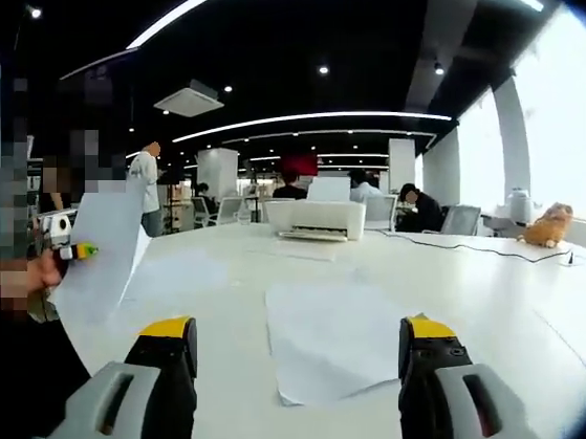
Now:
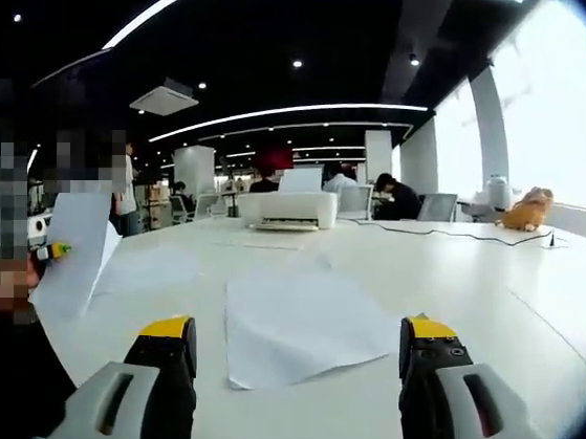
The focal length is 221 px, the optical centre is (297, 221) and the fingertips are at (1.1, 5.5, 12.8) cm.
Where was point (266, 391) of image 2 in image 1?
[316, 405]
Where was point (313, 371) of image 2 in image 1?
[360, 385]
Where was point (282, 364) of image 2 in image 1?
[330, 378]
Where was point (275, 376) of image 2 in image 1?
[324, 391]
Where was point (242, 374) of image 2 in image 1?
[291, 389]
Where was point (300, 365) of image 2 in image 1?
[347, 379]
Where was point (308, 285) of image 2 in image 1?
[345, 298]
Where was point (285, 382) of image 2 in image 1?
[335, 397]
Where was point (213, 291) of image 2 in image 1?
[251, 301]
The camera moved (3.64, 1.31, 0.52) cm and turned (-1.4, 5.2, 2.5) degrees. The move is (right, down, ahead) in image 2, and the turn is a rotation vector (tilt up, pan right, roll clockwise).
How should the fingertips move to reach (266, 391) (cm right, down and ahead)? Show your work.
Match in image 1: (316, 405)
Lens distortion: too large to triangulate
Estimated depth ≈ 14.1 cm
Right of the camera ≈ -2.5 cm
Down from the camera ≈ 14.0 cm
Offset = (right, down, depth) - fingertips = (-2.5, 14.0, 14.1) - (1.1, 5.5, 12.8) = (-3.6, 8.5, 1.3) cm
Between the fingers? no
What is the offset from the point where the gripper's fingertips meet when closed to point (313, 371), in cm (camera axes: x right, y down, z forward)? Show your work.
Match in image 1: (360, 385)
Lens distortion: too large to triangulate
Estimated depth ≈ 16.5 cm
Right of the camera ≈ 1.5 cm
Down from the camera ≈ 13.5 cm
Offset = (right, down, depth) - fingertips = (1.5, 13.5, 16.5) - (1.1, 5.5, 12.8) = (0.4, 8.0, 3.7) cm
Between the fingers? no
